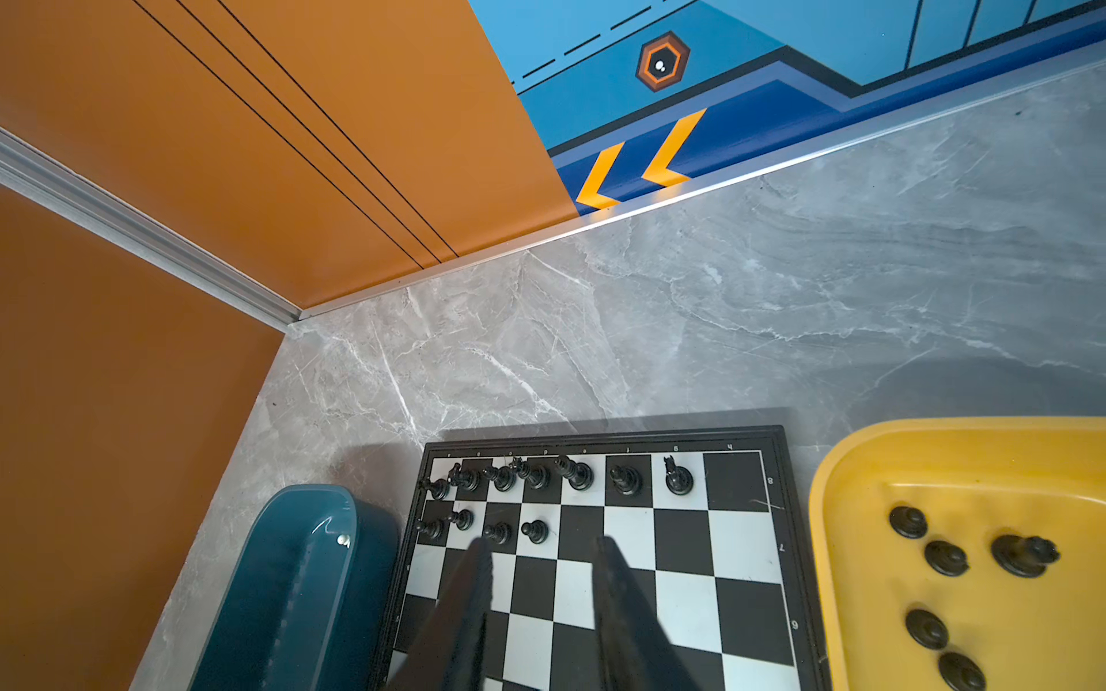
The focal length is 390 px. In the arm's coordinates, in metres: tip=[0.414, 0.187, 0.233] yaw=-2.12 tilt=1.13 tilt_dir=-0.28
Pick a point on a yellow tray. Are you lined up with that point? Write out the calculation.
Yellow tray: at (996, 476)
Going straight down, the gripper lands at: (690, 588)
Error right in the image ≈ 0.163 m
Error up in the image ≈ 0.044 m
Image right, in the arm's axes = (cos(yaw), sin(yaw)) = (cos(-2.12), sin(-2.12)) = (-0.522, -0.853)
Image up, in the arm's axes = (-sin(yaw), cos(yaw)) = (0.853, -0.522)
Move = error right * image right + error up * image up = 0.163 * (-0.522, -0.853) + 0.044 * (0.853, -0.522) = (-0.048, -0.162) m
New position = tip + move = (0.414, 0.187) + (-0.048, -0.162) = (0.366, 0.025) m
Length of the move = sqrt((-0.048)^2 + (-0.162)^2) = 0.169 m
Lined up (within 0.02 m)? 0.169 >= 0.02, so no
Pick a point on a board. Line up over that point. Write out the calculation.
Board: at (712, 545)
Going straight down, the gripper lands at: (690, 588)
Error right in the image ≈ 0.018 m
Error up in the image ≈ 0.022 m
Image right, in the arm's axes = (cos(yaw), sin(yaw)) = (cos(-2.12), sin(-2.12)) = (-0.522, -0.853)
Image up, in the arm's axes = (-sin(yaw), cos(yaw)) = (0.853, -0.522)
Move = error right * image right + error up * image up = 0.018 * (-0.522, -0.853) + 0.022 * (0.853, -0.522) = (0.009, -0.027) m
New position = tip + move = (0.414, 0.187) + (0.009, -0.027) = (0.423, 0.160) m
Length of the move = sqrt(0.009^2 + (-0.027)^2) = 0.028 m
Lined up before the move (within 0.02 m)? 0.028 >= 0.02, so no
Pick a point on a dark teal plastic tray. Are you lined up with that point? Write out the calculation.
Dark teal plastic tray: at (297, 622)
Going straight down, the gripper lands at: (690, 588)
Error right in the image ≈ -0.395 m
Error up in the image ≈ -0.018 m
Image right, in the arm's axes = (cos(yaw), sin(yaw)) = (cos(-2.12), sin(-2.12)) = (-0.522, -0.853)
Image up, in the arm's axes = (-sin(yaw), cos(yaw)) = (0.853, -0.522)
Move = error right * image right + error up * image up = -0.395 * (-0.522, -0.853) + (-0.018) * (0.853, -0.522) = (0.191, 0.346) m
New position = tip + move = (0.414, 0.187) + (0.191, 0.346) = (0.605, 0.533) m
Length of the move = sqrt(0.191^2 + 0.346^2) = 0.395 m
Lined up (within 0.02 m)? 0.395 >= 0.02, so no
